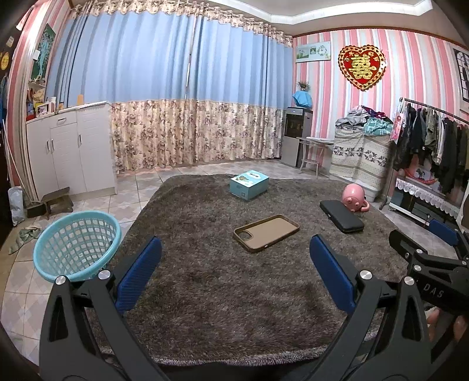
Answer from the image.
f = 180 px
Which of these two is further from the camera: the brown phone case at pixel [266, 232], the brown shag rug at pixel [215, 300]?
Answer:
The brown phone case is more distant.
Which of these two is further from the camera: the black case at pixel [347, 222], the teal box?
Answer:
The teal box is more distant.
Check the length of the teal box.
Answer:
About 12.4 centimetres, I think.
